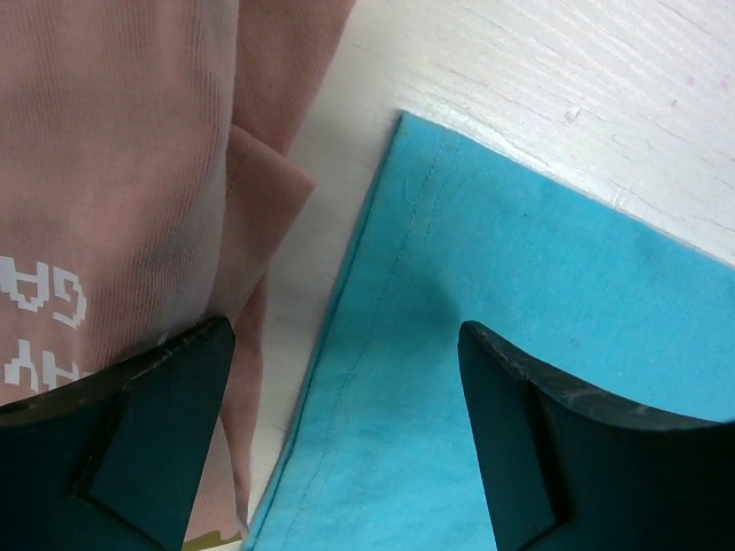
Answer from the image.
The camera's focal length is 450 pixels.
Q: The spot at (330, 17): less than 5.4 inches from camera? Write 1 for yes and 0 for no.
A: 1
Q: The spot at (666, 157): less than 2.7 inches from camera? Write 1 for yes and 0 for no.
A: 0
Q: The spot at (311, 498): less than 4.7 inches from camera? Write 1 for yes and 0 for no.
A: 0
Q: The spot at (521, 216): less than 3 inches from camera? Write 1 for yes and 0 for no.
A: 0
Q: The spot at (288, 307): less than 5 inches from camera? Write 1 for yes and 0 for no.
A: 0
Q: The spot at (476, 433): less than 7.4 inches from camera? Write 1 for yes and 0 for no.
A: 1
